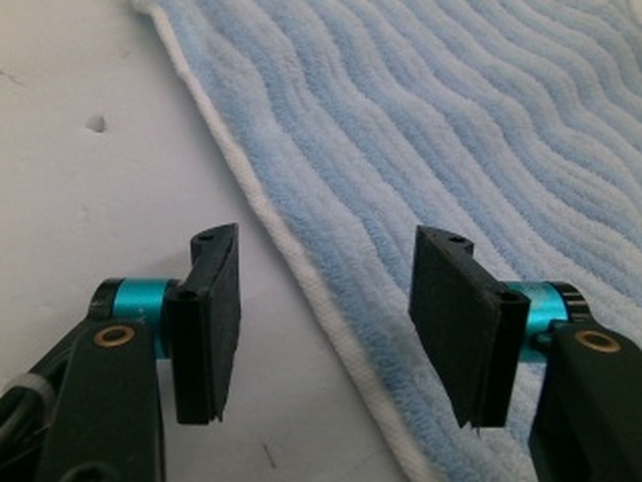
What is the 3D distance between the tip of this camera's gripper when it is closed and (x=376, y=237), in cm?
1.7

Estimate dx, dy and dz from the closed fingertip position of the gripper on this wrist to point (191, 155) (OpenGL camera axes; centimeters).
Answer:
(-3.9, 3.3, -1.5)

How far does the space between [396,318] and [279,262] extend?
0.100 ft

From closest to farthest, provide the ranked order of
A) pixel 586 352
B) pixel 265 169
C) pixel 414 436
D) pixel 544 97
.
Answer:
pixel 586 352
pixel 414 436
pixel 265 169
pixel 544 97

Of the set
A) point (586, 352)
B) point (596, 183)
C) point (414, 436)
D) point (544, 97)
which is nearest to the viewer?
point (586, 352)

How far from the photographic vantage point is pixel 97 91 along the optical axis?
132mm

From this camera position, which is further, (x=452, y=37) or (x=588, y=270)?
(x=452, y=37)

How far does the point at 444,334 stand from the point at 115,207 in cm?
8.8

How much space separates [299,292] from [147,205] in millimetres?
48

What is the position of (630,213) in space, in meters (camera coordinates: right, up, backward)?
(0.115, 0.010, -0.171)

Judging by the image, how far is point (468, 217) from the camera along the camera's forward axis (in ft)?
0.456

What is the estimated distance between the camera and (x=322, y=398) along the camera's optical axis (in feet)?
0.342

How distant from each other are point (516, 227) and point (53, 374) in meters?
0.133

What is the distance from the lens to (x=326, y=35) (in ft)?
0.575

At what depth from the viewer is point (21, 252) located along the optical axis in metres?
0.101

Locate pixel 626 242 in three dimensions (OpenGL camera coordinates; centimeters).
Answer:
(10.5, 0.0, -15.8)

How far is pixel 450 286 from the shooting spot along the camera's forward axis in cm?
8.5

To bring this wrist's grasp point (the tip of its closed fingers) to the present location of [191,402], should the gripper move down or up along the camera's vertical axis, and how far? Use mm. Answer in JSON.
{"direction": "down", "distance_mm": 19}

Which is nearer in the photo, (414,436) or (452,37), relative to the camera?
(414,436)

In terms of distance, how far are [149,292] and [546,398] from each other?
6.8 cm

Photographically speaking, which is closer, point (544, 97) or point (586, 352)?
point (586, 352)

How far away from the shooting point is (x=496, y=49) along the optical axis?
0.206 metres

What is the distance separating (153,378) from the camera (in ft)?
0.182

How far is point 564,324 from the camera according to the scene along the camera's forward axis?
0.076 metres

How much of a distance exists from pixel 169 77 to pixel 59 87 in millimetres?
34

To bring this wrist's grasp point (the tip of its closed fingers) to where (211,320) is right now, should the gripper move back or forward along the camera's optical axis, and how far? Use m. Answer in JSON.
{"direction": "back", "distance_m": 0.046}

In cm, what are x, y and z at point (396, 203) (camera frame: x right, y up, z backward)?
(2.2, 1.1, -13.1)
